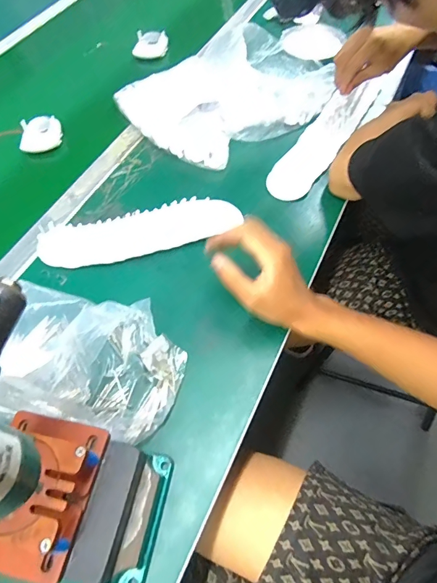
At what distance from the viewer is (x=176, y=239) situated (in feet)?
1.719

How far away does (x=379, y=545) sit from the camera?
43.3 centimetres

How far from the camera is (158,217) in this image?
52.6 centimetres

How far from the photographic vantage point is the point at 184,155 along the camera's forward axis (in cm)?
61.9

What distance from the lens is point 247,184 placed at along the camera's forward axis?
58.9 cm

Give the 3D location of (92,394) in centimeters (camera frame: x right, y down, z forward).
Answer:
(-13.3, 10.9, 42.1)

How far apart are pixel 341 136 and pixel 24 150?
50.4cm

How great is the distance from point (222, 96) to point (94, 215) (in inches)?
11.09

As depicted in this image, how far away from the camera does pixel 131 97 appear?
0.674m

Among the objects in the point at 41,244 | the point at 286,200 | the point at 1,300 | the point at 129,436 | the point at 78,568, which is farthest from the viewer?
the point at 286,200

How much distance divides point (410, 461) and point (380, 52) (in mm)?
992

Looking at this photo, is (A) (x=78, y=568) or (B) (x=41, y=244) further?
(B) (x=41, y=244)

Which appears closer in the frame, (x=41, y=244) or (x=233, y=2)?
(x=41, y=244)

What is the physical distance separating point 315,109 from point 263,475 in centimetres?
56.6

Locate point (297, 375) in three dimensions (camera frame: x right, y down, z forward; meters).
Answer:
(0.236, 0.249, 1.185)

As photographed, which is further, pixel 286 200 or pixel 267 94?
pixel 267 94

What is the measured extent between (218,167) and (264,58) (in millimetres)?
294

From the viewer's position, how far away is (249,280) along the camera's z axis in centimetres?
40.5

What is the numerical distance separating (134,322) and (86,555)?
23.0 cm

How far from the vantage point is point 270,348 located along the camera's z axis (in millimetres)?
448

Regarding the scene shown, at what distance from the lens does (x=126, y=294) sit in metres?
0.504

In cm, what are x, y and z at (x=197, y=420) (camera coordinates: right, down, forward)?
(-2.2, 13.6, 41.7)

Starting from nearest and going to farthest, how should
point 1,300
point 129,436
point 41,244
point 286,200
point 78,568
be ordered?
point 1,300 < point 78,568 < point 129,436 < point 41,244 < point 286,200
